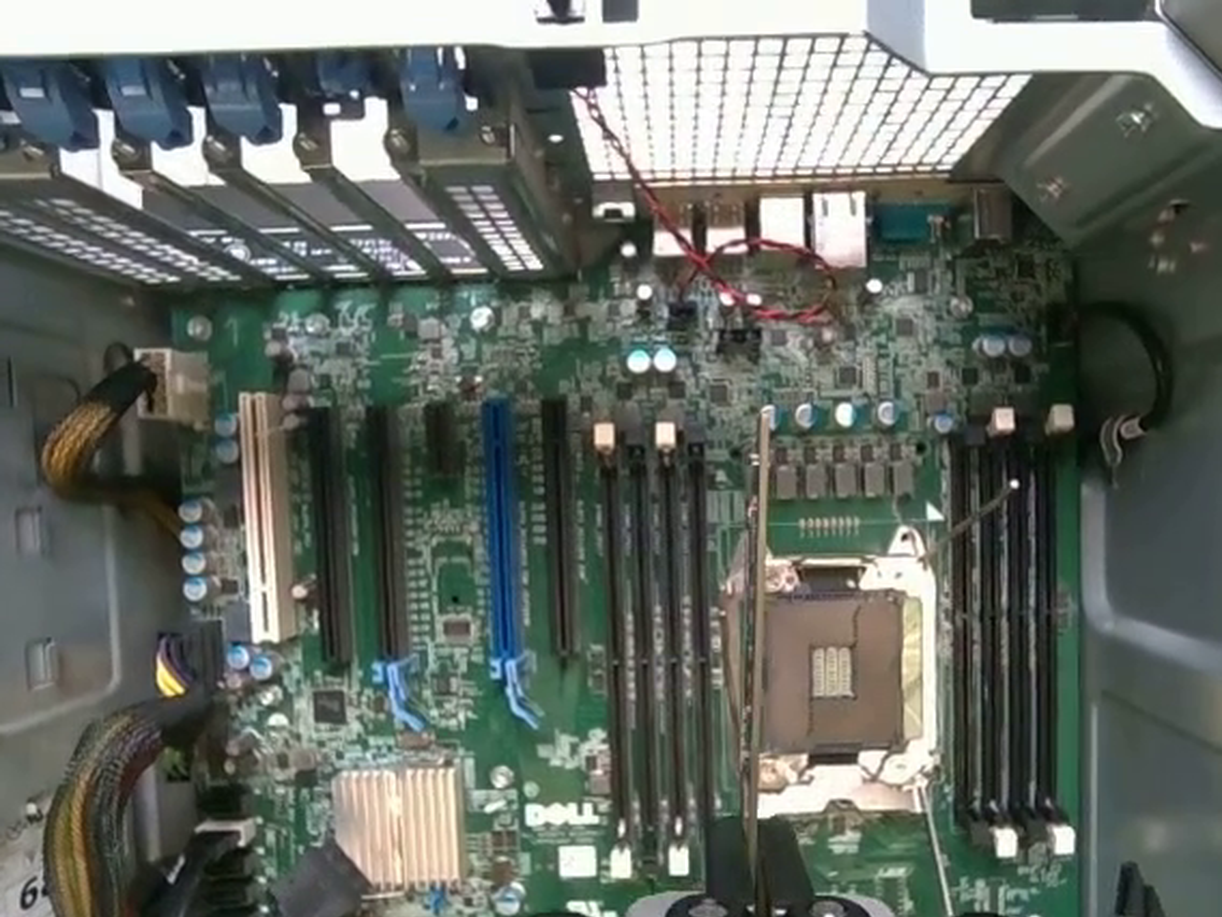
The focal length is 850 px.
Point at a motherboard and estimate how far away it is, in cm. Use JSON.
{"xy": [470, 511], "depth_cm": 30.6}
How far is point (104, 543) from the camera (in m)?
0.273
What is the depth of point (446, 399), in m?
0.304
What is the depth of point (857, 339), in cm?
30.5
